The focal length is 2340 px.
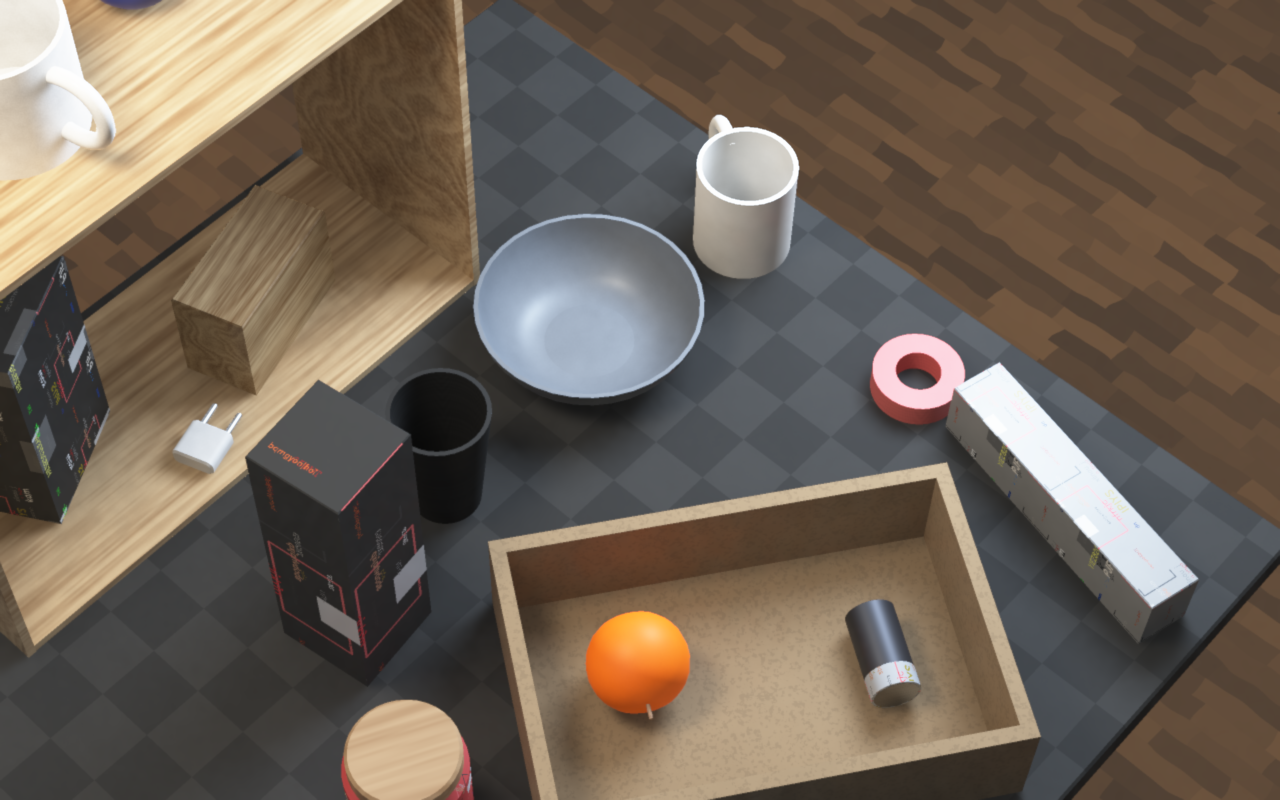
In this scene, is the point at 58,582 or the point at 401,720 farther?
the point at 58,582

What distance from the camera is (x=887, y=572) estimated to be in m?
1.544

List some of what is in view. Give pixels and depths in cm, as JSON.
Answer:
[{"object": "block", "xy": [254, 289], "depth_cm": 156.7}]

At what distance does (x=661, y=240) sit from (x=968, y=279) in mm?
982

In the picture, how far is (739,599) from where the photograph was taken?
1531mm

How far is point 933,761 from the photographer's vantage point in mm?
1393

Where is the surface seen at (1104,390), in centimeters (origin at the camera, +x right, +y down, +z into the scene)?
(49.3, -1.0, 248.3)

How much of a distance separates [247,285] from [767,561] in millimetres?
394

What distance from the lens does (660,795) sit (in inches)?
53.97

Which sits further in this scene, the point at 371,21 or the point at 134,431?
the point at 134,431

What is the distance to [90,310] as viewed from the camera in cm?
166.2

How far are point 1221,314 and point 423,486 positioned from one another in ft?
4.237

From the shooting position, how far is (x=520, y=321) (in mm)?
1650

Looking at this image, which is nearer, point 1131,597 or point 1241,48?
point 1131,597

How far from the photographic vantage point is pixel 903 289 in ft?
5.522

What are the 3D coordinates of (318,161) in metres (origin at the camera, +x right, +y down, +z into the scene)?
(-0.238, -0.176, 1.730)

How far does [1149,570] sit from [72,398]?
70.6 cm

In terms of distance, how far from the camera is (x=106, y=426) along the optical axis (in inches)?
62.88
